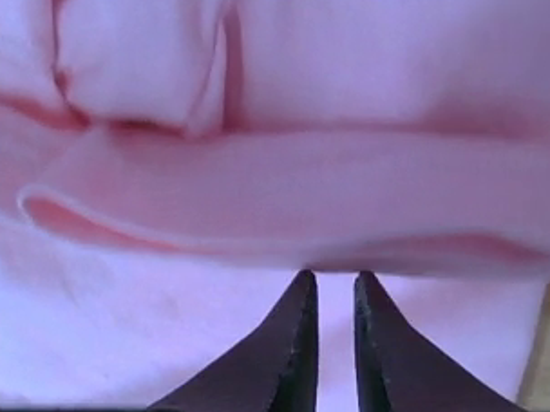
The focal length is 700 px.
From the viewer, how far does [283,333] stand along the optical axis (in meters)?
0.108

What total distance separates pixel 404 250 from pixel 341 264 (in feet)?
0.044

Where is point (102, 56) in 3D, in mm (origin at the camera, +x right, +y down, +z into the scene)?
(-38, -33, 159)

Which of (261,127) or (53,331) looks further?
(53,331)

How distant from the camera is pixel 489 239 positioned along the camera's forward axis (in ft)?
0.421

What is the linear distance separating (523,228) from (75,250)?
0.127 meters

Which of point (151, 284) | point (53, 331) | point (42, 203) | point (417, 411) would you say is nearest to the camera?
point (417, 411)

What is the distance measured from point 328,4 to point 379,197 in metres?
0.041

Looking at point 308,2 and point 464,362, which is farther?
point 464,362

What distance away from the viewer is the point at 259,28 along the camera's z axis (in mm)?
149

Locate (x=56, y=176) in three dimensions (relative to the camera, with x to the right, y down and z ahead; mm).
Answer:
(-47, -7, 156)

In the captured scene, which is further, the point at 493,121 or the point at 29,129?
the point at 29,129

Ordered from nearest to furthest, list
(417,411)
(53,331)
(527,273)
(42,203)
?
1. (417,411)
2. (527,273)
3. (42,203)
4. (53,331)

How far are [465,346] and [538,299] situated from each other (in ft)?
0.071

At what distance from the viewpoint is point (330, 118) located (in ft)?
0.506

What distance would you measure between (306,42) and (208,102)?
2.7 centimetres

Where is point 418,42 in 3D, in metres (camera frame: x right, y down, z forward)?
(0.029, -0.033, 0.137)

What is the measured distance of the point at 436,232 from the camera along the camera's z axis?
129 mm

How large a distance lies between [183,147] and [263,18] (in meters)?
0.034

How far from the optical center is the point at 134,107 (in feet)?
0.534

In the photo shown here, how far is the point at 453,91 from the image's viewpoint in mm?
142

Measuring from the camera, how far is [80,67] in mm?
163

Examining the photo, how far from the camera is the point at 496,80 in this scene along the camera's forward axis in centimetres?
13.9
